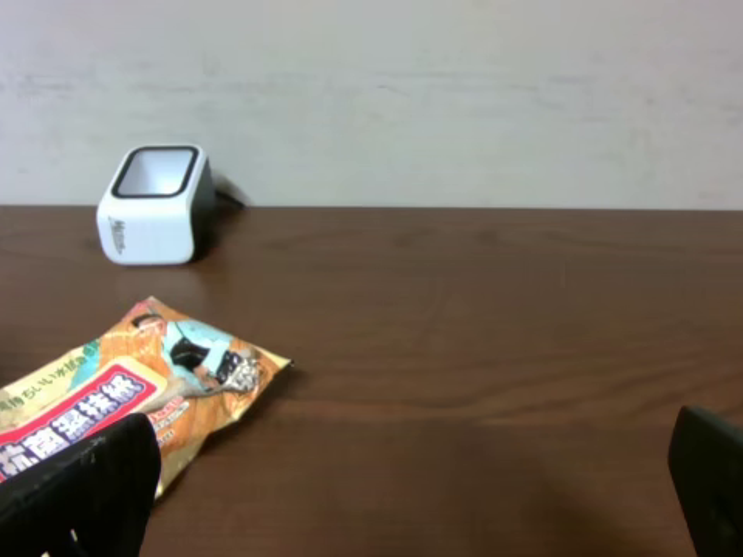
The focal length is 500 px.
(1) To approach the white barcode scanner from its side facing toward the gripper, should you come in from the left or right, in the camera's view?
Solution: right
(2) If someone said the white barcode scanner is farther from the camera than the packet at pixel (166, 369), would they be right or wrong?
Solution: right
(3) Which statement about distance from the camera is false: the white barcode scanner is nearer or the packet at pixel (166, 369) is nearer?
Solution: the white barcode scanner is nearer
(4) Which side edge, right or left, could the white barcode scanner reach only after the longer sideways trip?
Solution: right
